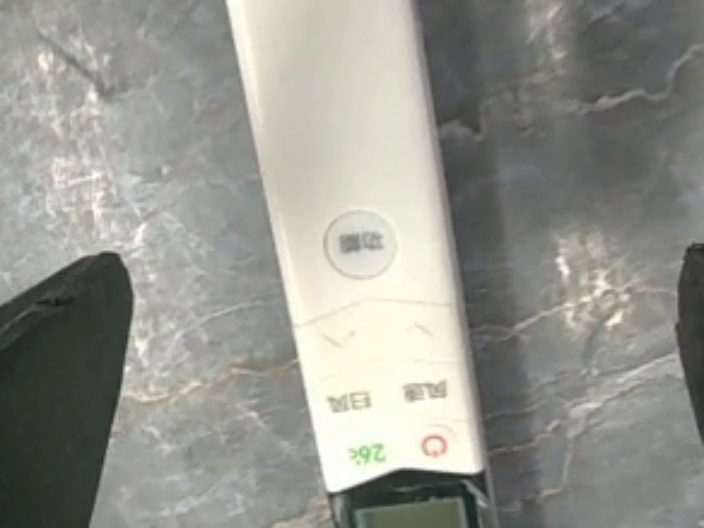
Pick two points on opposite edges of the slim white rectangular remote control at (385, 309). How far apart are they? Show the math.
Real size: about 2.9 cm
Opposite edges: (292, 326), (459, 297)
Size in pixels = sqrt((459 - 292)^2 + (326 - 297)^2) = 169 px
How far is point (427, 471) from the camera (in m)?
0.184
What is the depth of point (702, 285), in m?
0.137
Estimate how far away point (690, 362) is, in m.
0.144
